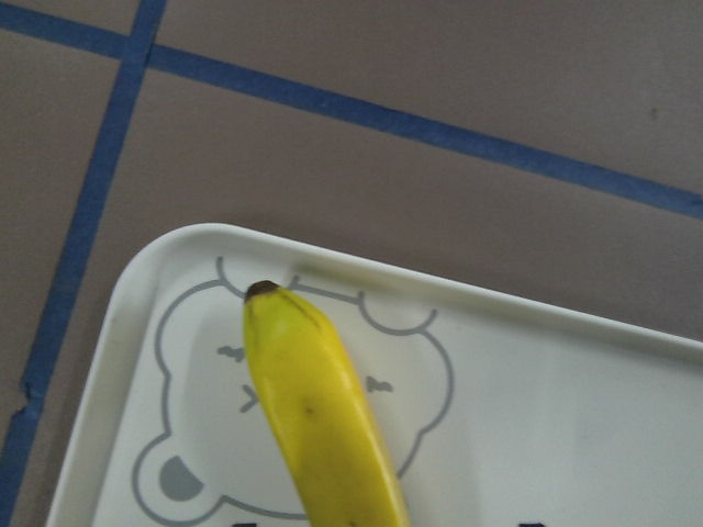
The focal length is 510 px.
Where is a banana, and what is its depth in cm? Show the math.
Location: (313, 401)
Edges: (272, 429), (363, 392)
Size in pixels = √((363 - 272)² + (429 - 392)²) = 98 px
Physical size ≈ 3.5 cm
Distance = focal length · physical size / size in pixels = 510 · 3.5 / 98 = 18.2 cm
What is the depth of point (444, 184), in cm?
22.3
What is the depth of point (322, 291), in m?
0.213
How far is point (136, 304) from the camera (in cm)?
20.3
